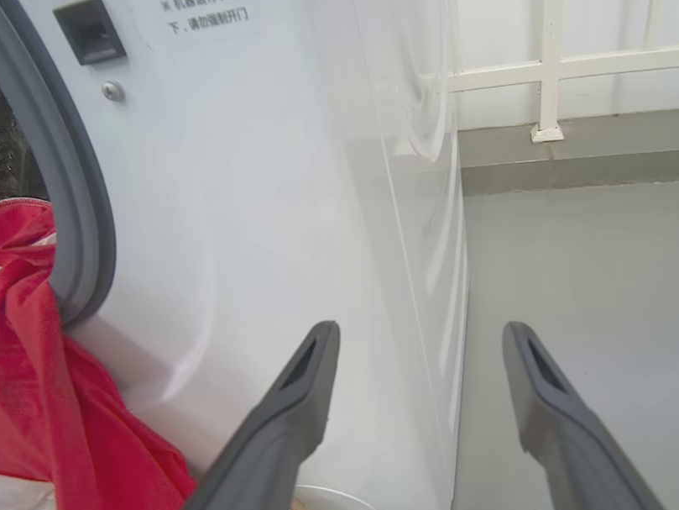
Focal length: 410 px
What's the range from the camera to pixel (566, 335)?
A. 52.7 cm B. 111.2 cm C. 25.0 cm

A

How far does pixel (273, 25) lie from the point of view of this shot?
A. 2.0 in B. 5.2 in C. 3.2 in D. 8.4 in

B

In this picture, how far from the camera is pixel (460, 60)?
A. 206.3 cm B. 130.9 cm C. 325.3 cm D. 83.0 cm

D

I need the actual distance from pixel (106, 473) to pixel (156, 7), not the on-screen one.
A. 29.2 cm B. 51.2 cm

A

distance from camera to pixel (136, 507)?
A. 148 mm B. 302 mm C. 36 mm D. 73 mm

B

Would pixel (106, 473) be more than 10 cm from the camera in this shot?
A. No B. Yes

B

